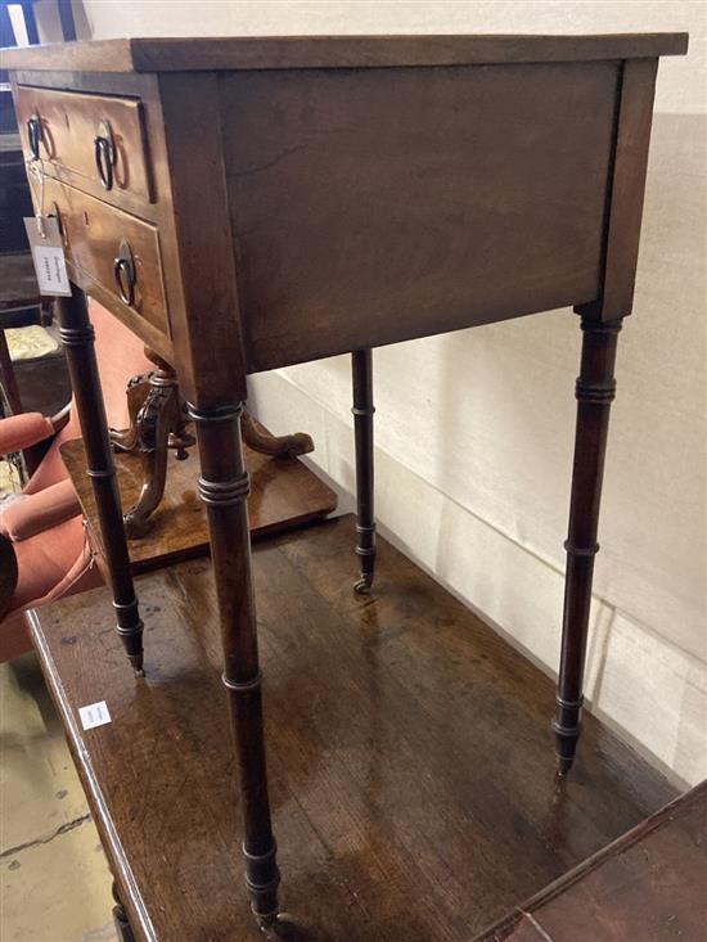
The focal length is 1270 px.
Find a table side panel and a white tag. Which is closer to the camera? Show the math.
Table side panel: at (413, 201), depth: about 113.4 cm
White tag: at (48, 255), depth: about 142.8 cm
Depths: 113.4 < 142.8
Closer: table side panel
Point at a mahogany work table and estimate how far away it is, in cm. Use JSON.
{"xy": [338, 258], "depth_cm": 111.7}
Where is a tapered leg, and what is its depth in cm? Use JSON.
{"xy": [239, 635], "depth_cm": 120.6}
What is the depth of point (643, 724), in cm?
159.3
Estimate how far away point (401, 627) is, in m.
1.807
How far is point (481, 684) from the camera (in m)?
1.679
